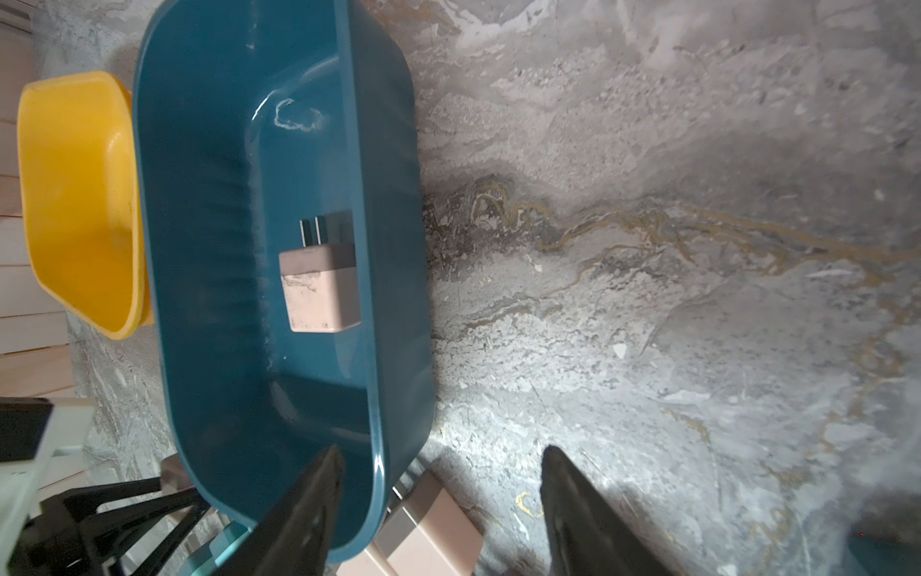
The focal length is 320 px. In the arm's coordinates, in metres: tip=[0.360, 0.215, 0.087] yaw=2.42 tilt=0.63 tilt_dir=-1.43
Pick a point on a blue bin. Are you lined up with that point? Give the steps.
Blue bin: pixel (276, 130)
Going straight down, the gripper lands at: (517, 388)
Gap right in the picture ≈ -0.163 m
Gap up in the picture ≈ 0.135 m
Picture right, in the arm's axes = (cos(yaw), sin(yaw)) = (cos(2.42), sin(2.42)) = (-0.751, 0.661)
Picture up, in the arm's axes = (-sin(yaw), cos(yaw)) = (-0.661, -0.751)
Move = gap right · picture right + gap up · picture up = -0.163 · (-0.751, 0.661) + 0.135 · (-0.661, -0.751) = (0.033, -0.209) m
Goal = tip + move = (0.360, 0.215) + (0.033, -0.209) = (0.393, 0.006) m
Distance to move = √(0.033² + (-0.209)²) = 0.212 m
Lined up (within 0.02 m)? 0.212 ≥ 0.02, so no
